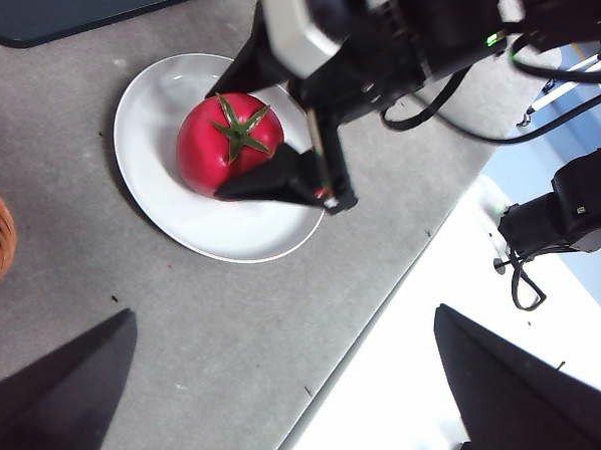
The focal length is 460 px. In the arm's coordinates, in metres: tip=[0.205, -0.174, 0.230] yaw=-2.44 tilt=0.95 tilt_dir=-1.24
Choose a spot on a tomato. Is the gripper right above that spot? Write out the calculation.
Tomato: at (230, 144)
Going straight down, the gripper lands at: (141, 402)
Error right in the image ≈ 0.026 m
Error up in the image ≈ 0.164 m
Image right, in the arm's axes = (cos(yaw), sin(yaw)) = (cos(-2.44), sin(-2.44)) = (-0.764, -0.645)
Image up, in the arm's axes = (-sin(yaw), cos(yaw)) = (0.645, -0.764)
Move = error right * image right + error up * image up = 0.026 * (-0.764, -0.645) + 0.164 * (0.645, -0.764) = (0.086, -0.142) m
Goal = tip + move = (0.205, -0.174) + (0.086, -0.142) = (0.291, -0.316) m
Length of the move = sqrt(0.086^2 + (-0.142)^2) = 0.166 m
Lined up (within 0.02 m)? 0.166 >= 0.02, so no
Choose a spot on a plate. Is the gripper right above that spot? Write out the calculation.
Plate: at (160, 99)
Going straight down, the gripper lands at: (141, 402)
Error right in the image ≈ -0.021 m (measured parallel to the ground, though from here the point appears right of the landing spot)
Error up in the image ≈ 0.225 m
Image right, in the arm's axes = (cos(yaw), sin(yaw)) = (cos(-2.44), sin(-2.44)) = (-0.764, -0.645)
Image up, in the arm's axes = (-sin(yaw), cos(yaw)) = (0.645, -0.764)
Move = error right * image right + error up * image up = -0.021 * (-0.764, -0.645) + 0.225 * (0.645, -0.764) = (0.161, -0.158) m
Goal = tip + move = (0.205, -0.174) + (0.161, -0.158) = (0.366, -0.332) m
Length of the move = sqrt(0.161^2 + (-0.158)^2) = 0.226 m
Lined up (within 0.02 m)? 0.226 >= 0.02, so no
